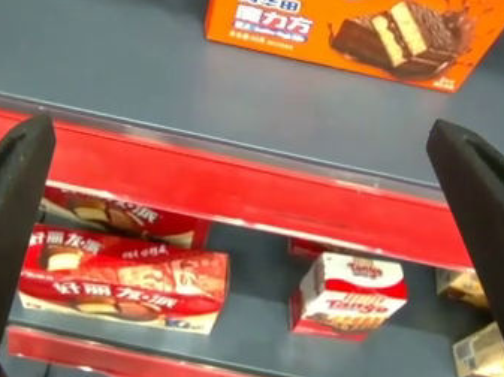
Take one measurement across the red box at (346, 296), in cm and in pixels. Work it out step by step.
True size ≈ 12.4 cm
Edge pixels: (297, 290), (403, 304)
Apparent size = √((403 - 297)² + (304 - 290)²) = 107 px
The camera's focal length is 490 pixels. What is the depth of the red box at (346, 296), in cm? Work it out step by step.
Depth = focal length · true size / apparent size = 490 · 12.4 / 107 = 56.8 cm
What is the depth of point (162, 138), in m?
0.27
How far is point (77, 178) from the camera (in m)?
0.28
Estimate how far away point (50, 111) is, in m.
0.27
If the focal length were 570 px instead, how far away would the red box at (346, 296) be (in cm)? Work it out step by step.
Depth = focal length · true size / apparent size = 570 · 12.4 / 107 = 66.1 cm
